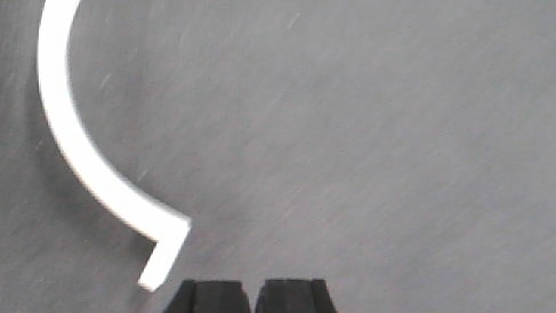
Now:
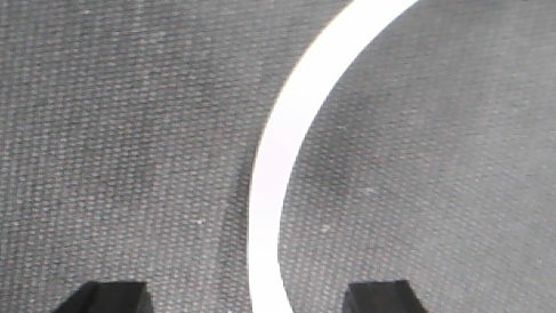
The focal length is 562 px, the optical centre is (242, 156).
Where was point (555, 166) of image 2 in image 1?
[248, 26]
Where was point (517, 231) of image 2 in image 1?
[233, 67]
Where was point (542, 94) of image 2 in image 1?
out of view
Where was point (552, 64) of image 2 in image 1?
out of view
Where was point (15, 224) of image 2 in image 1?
out of view
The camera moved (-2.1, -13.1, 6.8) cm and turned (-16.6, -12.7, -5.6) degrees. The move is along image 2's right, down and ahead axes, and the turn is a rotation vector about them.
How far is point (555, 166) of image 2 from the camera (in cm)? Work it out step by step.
In image 1: (248, 26)
Lens distortion: small
With the camera's turn undone = (248, 26) rotated by (16.6, 12.7, 5.6) degrees = (408, -164)
Shift in y = -164 - 166 = -330 px
Pixels from centre = -164 - 156 = -320 px
Depth = (focal length * move down - pixels from centre * move ahead) / shift = (562 * (-13.1) - (-320) * 6.8) / (-330) = (-7362.2 - (-2176)) / (-330) = -5186.2 / (-330) = 15.7 cm
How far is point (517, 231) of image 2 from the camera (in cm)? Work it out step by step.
In image 1: (233, 67)
Lens distortion: small
With the camera's turn undone = (233, 67) rotated by (16.6, 12.7, 5.6) degrees = (384, -112)
Shift in y = -112 - 231 = -343 px
Pixels from centre = -112 - 156 = -268 px
Depth = (focal length * move down - pixels from centre * move ahead) / shift = (562 * (-13.1) - (-268) * 6.8) / (-343) = (-7362.2 - (-1822.4)) / (-343) = -5539.8 / (-343) = 16.2 cm
